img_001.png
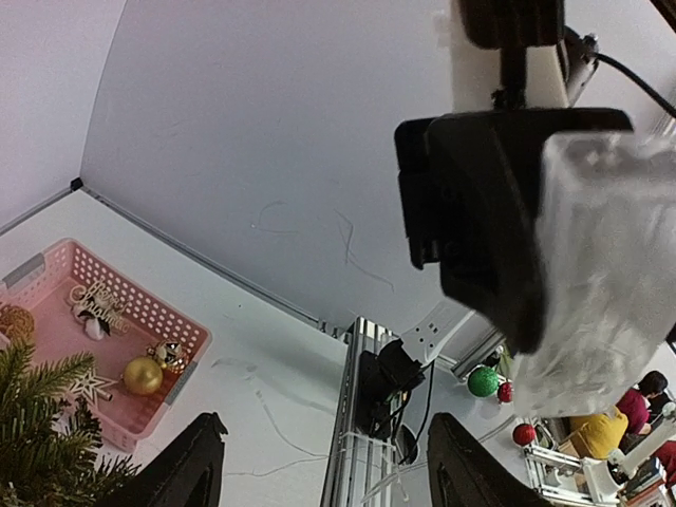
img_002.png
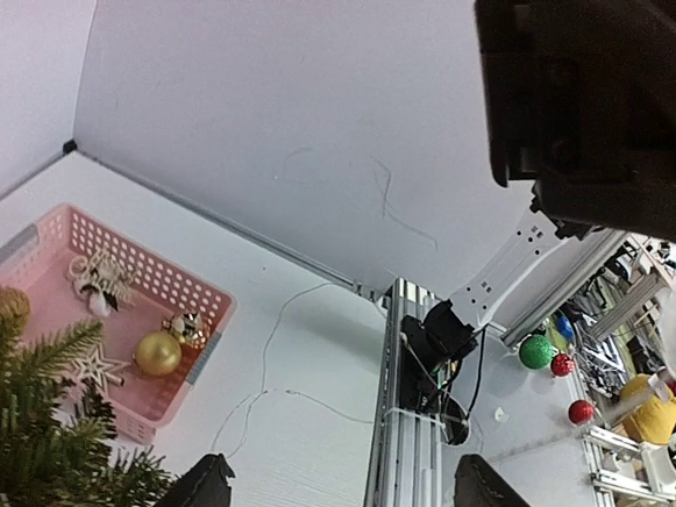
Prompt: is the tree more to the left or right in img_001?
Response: left

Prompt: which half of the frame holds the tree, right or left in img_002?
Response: left

